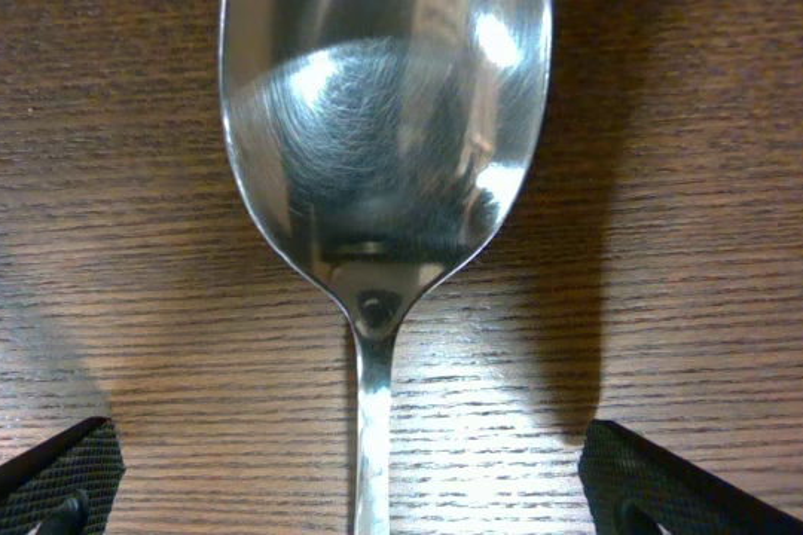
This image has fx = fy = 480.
> fingers to the spoon seen at (x=384, y=91) how far
A rough figure will do. Say it as you would aloud.
Seven centimetres.
